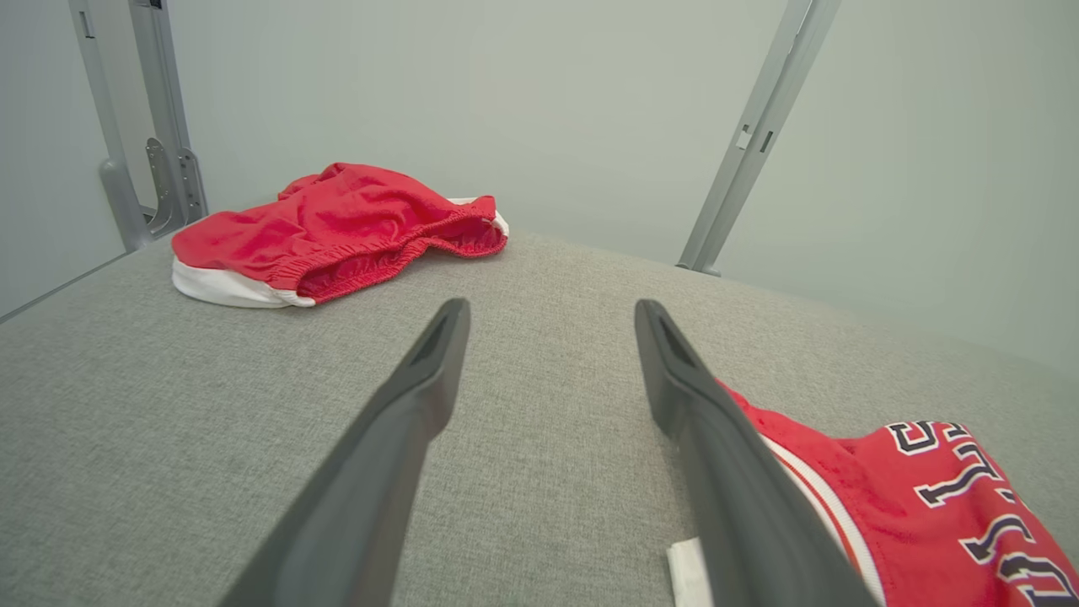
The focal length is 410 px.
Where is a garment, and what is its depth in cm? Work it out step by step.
Location: (308, 247)
Edge pixels: (173, 278), (447, 199)
Apparent size = √((447 − 173)² + (278 − 199)²) = 285 px
True size ≈ 20.4 cm
Distance from the camera = focal length × true size ÷ apparent size = 410 × 20.4 ÷ 285 = 29.3 cm
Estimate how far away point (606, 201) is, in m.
0.68
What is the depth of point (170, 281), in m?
0.27
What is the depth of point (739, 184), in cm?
64.2
